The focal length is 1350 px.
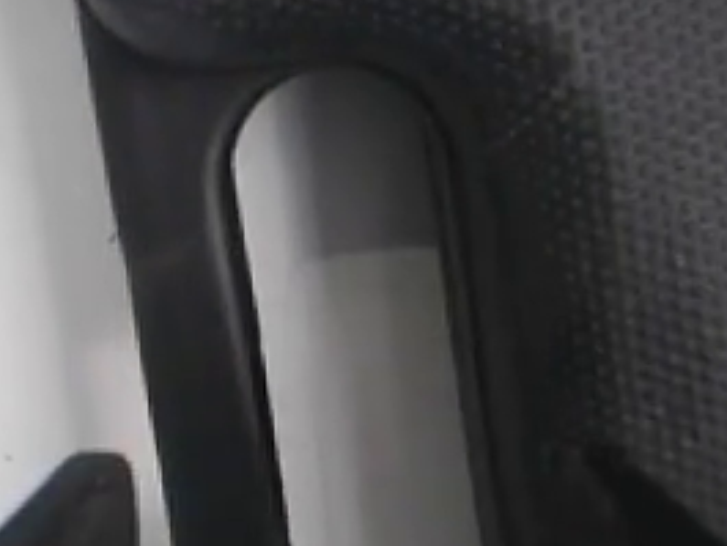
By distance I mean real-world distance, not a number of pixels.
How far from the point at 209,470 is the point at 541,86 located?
2.24 inches

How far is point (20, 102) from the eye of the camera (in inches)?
7.18

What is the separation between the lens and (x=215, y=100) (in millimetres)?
145

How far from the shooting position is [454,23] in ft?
0.433

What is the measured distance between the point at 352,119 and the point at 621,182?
0.062 m

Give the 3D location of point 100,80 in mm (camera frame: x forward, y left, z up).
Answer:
(145, 28, 21)

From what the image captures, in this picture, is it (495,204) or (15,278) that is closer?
(495,204)

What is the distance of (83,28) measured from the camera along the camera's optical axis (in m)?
0.143

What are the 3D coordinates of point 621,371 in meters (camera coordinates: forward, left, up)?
(0.137, -0.026, -0.010)

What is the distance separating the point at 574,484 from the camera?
0.113 m

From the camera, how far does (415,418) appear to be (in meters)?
0.197

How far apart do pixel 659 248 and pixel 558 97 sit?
18 mm

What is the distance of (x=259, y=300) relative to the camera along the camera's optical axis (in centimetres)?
19.0

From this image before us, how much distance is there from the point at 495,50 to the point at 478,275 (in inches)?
1.03

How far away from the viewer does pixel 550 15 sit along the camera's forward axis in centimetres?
13.1

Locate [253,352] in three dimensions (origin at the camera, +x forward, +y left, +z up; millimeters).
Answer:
(154, 13, -9)

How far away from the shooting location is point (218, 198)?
0.150 m

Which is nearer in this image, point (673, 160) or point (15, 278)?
point (673, 160)

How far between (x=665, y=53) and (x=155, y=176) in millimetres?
56

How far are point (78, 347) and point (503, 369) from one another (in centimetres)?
6.9
